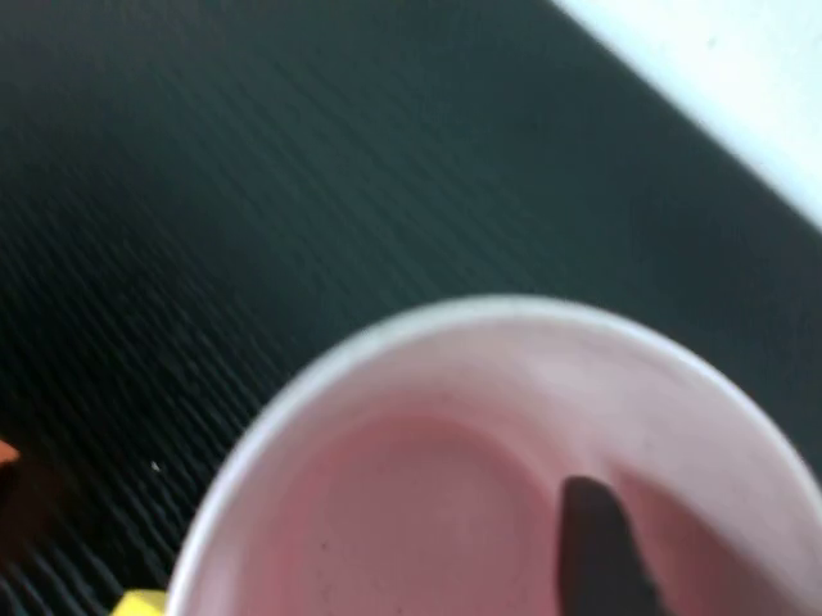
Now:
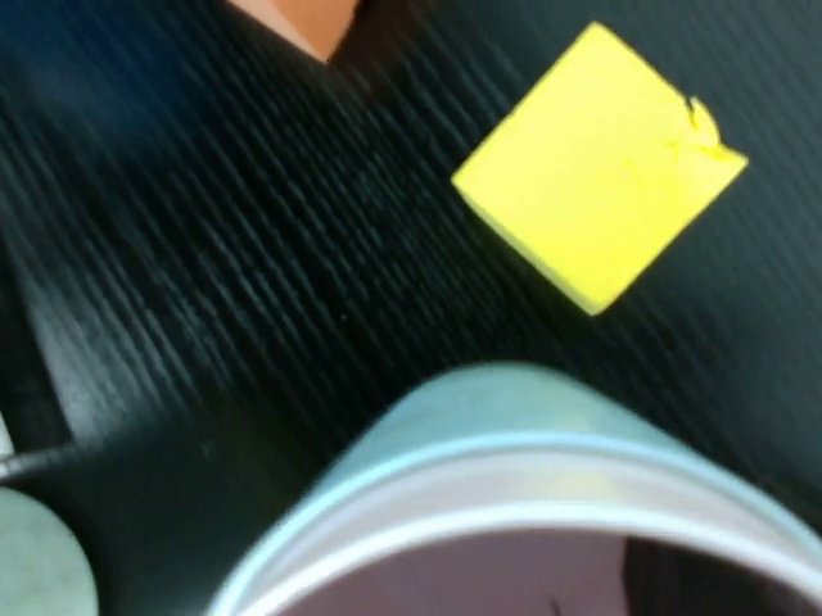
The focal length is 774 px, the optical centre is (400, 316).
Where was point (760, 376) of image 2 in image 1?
out of view
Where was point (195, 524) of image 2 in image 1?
out of view
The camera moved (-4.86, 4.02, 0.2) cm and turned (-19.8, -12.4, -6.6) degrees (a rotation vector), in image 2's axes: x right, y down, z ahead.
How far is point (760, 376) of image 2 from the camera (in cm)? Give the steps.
Match in image 1: out of view, so can't triangulate
Depth ≈ 17.0 cm
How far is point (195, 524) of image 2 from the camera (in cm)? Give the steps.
Match in image 1: out of view, so can't triangulate
Depth ≈ 19.1 cm
